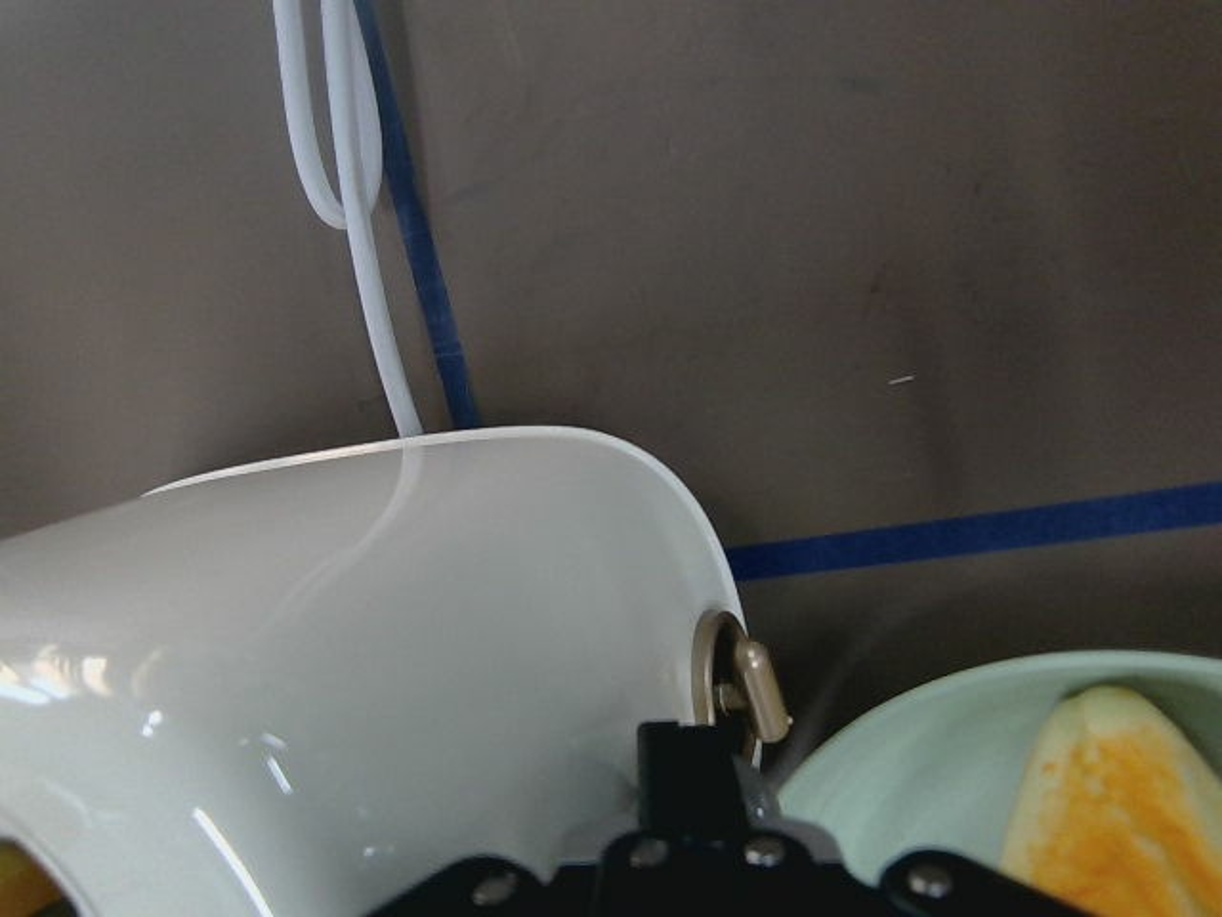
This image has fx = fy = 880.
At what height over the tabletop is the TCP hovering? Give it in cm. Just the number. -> 9.5
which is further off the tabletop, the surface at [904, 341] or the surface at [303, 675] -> surface at [303, 675]
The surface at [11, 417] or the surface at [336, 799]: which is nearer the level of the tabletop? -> surface at [11, 417]
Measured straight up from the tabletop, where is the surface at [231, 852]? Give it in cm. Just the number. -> 15.7
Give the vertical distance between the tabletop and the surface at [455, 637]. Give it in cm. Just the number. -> 11.3
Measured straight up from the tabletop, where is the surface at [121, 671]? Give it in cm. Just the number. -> 15.0
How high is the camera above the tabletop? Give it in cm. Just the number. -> 23.2
